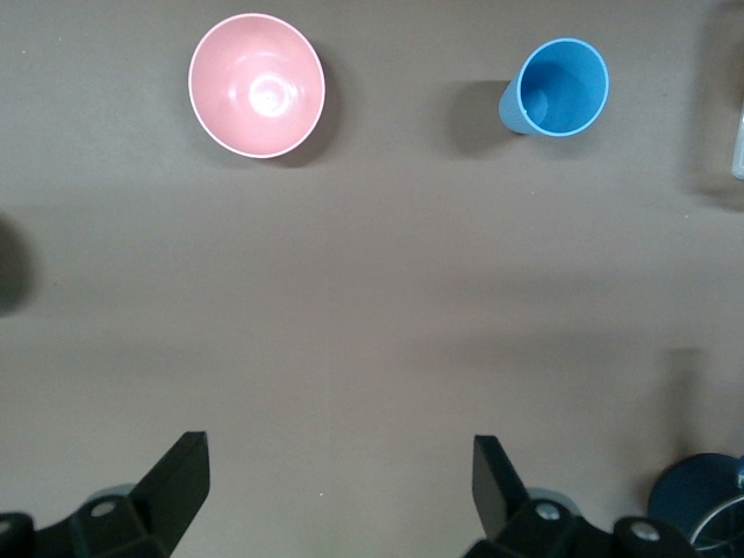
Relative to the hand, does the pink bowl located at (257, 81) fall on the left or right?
left
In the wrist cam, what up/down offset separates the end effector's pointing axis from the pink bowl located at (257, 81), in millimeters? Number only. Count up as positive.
236
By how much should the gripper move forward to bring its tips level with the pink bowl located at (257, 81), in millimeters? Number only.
350
